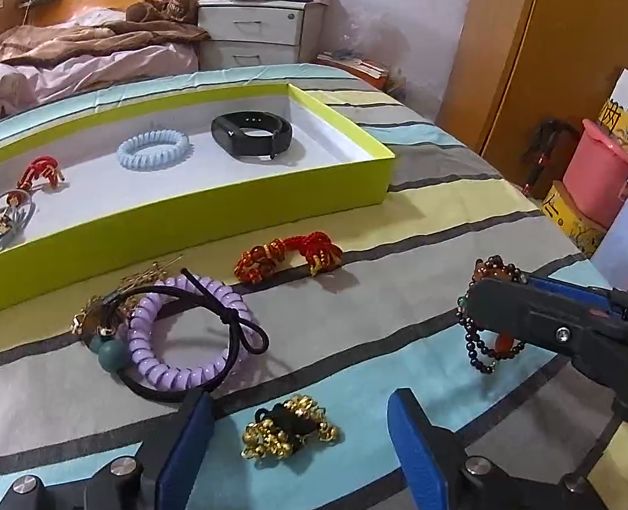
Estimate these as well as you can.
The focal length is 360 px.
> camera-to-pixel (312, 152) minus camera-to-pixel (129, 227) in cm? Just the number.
11.7
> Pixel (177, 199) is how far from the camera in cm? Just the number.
14.9
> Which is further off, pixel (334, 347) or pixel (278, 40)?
pixel (278, 40)
